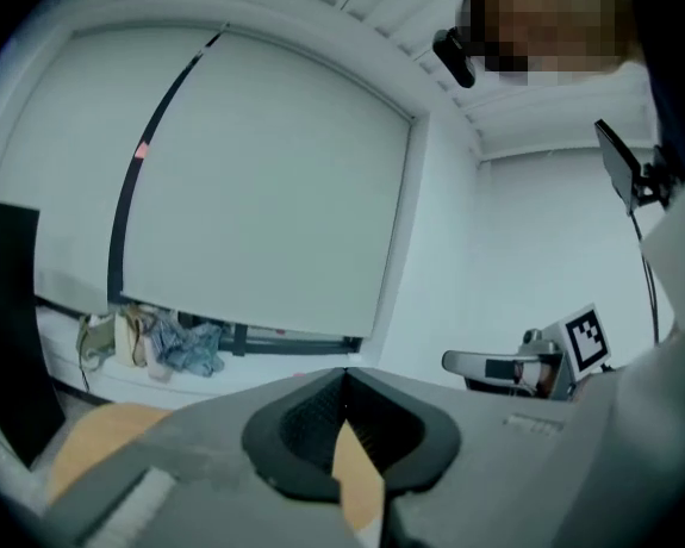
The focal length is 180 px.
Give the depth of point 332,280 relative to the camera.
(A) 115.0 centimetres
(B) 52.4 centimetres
(A)
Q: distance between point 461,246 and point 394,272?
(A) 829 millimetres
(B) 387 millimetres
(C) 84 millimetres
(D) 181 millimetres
(A)
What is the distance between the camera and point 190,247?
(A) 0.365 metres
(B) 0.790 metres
(B)
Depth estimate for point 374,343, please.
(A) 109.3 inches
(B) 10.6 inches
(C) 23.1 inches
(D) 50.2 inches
(D)
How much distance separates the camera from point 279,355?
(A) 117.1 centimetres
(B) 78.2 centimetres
(A)
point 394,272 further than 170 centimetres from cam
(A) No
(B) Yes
(A)
